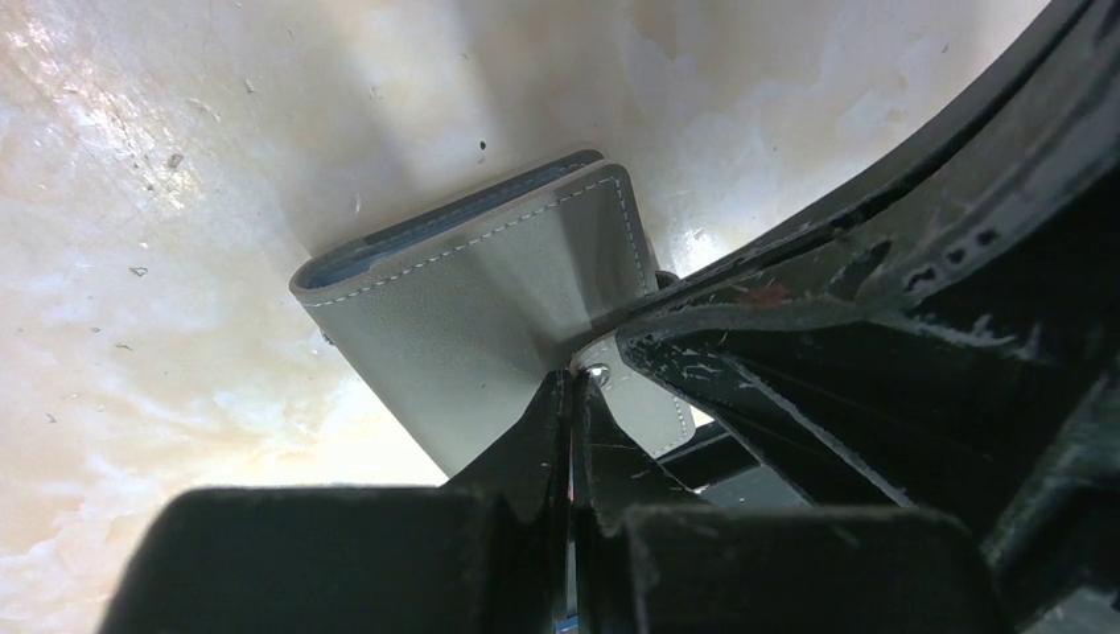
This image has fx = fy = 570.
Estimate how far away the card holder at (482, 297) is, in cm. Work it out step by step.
Actual size ≈ 7.4 cm
Edges: (381, 397), (655, 287)
Apparent size = √((655 − 381)² + (397 − 287)²) = 295 px
Depth = focal length × actual size ÷ apparent size = 570 × 7.4 ÷ 295 = 14.3 cm
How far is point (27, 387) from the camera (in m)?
0.13
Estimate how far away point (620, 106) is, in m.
0.13
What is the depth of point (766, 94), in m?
0.14
